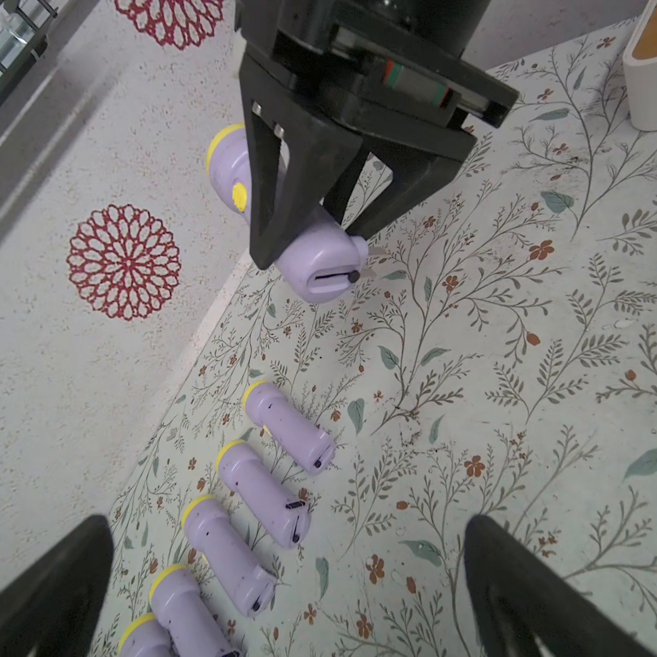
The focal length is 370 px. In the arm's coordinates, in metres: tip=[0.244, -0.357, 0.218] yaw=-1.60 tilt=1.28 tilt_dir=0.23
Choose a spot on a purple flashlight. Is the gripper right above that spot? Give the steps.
Purple flashlight: pixel (281, 512)
Spot straight below the gripper: (524, 608)
Offset right in the picture ≈ -0.165 m
Offset up in the picture ≈ 0.073 m
Picture right, in the arm's axes = (cos(yaw), sin(yaw)) = (cos(-1.60), sin(-1.60)) = (-0.029, -1.000)
Picture up, in the arm's axes = (-sin(yaw), cos(yaw)) = (1.000, -0.029)
Move = offset right · picture right + offset up · picture up = -0.165 · (-0.029, -1.000) + 0.073 · (1.000, -0.029) = (0.078, 0.163) m
New position = tip + move = (0.244, -0.357) + (0.078, 0.163) = (0.322, -0.194) m
Length of the move = √(0.078² + 0.163²) = 0.181 m
Lined up (within 0.02 m)? 0.181 ≥ 0.02, so no
